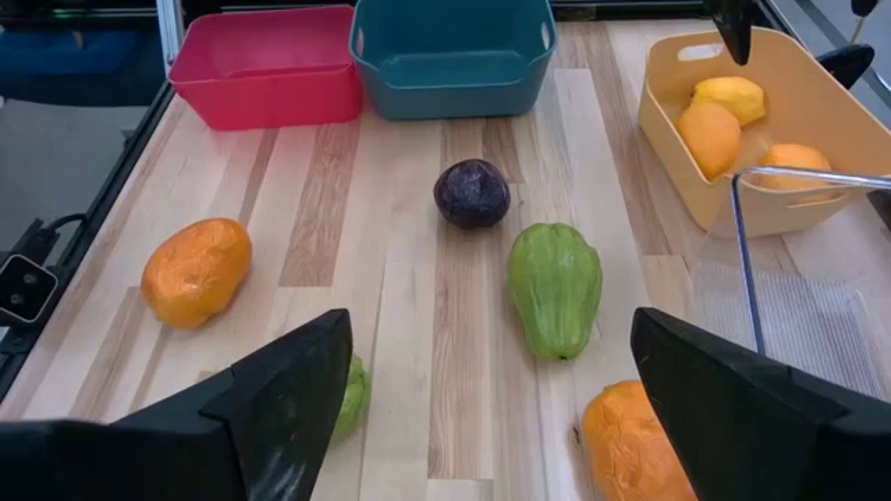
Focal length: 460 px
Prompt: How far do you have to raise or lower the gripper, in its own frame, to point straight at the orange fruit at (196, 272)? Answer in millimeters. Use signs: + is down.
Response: 72

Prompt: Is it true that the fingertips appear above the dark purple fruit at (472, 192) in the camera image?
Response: no

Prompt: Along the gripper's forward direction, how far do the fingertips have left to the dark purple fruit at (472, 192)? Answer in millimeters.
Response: 272

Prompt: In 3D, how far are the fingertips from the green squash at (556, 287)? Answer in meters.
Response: 0.222

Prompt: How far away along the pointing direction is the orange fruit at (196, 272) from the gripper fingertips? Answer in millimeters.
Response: 211

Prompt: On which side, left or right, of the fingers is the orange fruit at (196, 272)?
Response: left

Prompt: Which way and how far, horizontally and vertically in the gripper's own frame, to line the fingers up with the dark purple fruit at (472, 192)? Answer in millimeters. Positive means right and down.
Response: (6, 27)

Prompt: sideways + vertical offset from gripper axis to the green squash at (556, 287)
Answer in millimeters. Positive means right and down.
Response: (63, 78)

